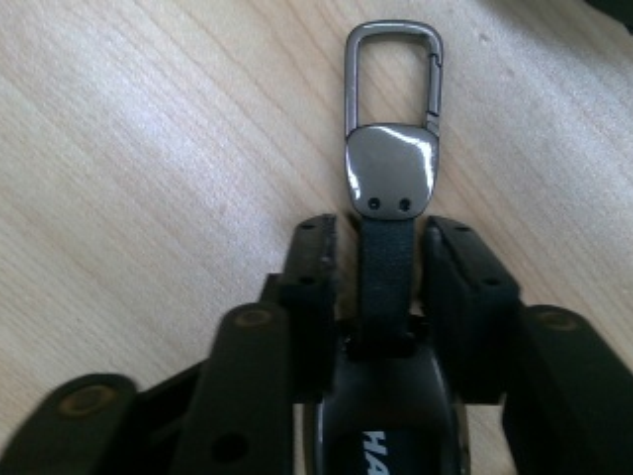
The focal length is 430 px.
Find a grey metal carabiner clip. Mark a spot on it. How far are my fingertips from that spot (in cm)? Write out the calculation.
Where the fingertips would meet: at (379, 262), depth: about 11.2 cm
Grey metal carabiner clip: at (390, 149), depth: about 8.1 cm
Ahead = object depth - fingertip depth = 8.1 - 11.2 = -3.1 cm
Right of the fingertips: about 0.0 cm
Down from the fingertips: about -2.3 cm
Straight-line distance = sqrt(ahead^2 + right^2 + down^2) = sqrt((-3.1)^2 + 0.0^2 + (-2.3)^2) = 3.9 cm
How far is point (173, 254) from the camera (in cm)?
11.1
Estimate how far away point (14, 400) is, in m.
0.122
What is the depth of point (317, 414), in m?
0.083
